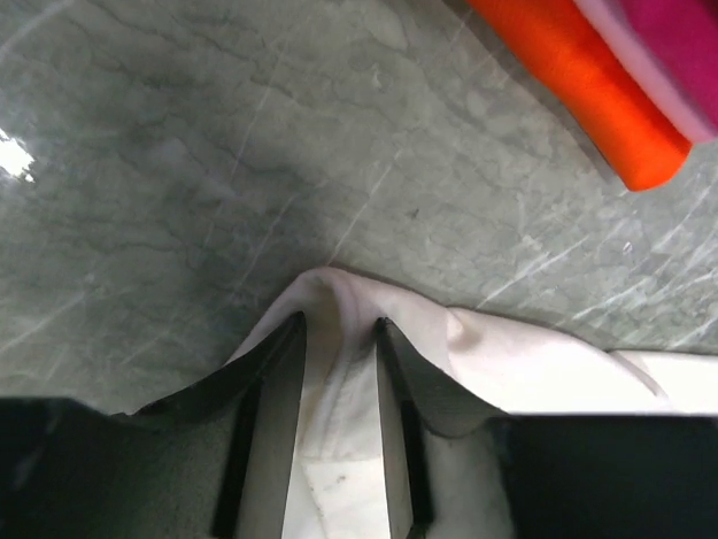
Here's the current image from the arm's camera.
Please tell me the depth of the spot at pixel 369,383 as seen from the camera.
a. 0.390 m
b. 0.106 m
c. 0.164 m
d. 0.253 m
c.

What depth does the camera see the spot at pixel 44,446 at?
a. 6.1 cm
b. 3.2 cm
b.

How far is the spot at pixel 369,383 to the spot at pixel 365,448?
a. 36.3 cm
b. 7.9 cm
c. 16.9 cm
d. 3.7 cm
d.

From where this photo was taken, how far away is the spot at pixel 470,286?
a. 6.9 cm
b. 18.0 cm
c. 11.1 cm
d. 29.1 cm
b.

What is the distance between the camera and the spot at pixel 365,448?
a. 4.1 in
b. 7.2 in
b.

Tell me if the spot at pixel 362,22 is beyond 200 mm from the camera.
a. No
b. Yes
a.

